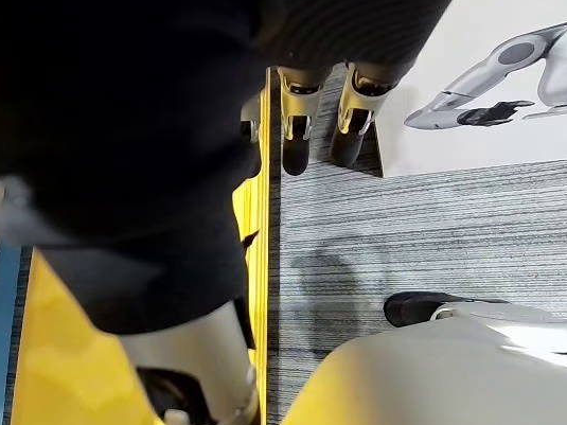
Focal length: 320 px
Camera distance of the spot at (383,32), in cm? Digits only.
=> 7.2
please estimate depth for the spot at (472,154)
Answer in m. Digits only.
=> 0.478
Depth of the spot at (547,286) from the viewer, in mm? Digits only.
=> 470
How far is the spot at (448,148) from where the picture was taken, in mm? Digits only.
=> 460
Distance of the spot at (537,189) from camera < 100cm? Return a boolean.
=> True
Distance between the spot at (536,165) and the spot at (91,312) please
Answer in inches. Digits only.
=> 23.8
